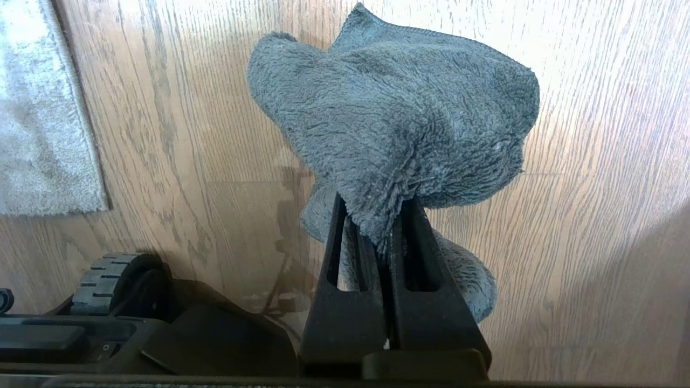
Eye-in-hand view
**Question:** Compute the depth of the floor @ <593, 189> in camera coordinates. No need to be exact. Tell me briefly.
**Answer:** Somewhere near 456 millimeters.

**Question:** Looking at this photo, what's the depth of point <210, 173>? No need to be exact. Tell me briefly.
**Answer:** Its depth is about 493 millimeters.

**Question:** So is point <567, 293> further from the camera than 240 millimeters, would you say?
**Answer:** Yep

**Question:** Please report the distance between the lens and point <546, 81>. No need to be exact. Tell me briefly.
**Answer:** 410 millimeters or so.

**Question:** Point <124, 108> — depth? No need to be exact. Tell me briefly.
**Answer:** It's about 465 millimeters away.

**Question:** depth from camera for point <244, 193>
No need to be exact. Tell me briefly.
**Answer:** Point <244, 193> sits about 500 millimeters away.

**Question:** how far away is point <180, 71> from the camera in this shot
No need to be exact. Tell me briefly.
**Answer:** Roughly 444 millimeters from the viewpoint.

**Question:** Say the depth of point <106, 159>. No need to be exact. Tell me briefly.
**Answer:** I'd estimate 492 millimeters.

